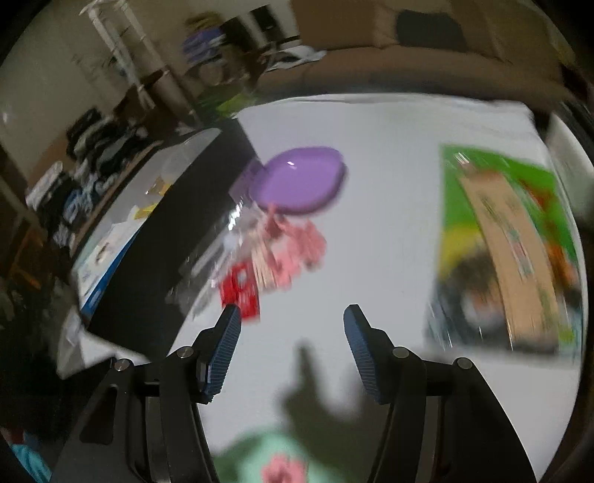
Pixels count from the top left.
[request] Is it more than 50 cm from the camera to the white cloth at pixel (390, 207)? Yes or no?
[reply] no
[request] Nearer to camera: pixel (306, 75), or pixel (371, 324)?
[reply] pixel (371, 324)
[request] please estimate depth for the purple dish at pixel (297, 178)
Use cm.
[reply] 32.9 cm
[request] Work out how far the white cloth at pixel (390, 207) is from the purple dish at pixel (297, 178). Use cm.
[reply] 14.6 cm
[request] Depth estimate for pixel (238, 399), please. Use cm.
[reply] 18.2 cm
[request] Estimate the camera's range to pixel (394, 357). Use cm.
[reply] 7.1 cm
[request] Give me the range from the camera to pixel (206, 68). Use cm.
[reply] 128.9 cm
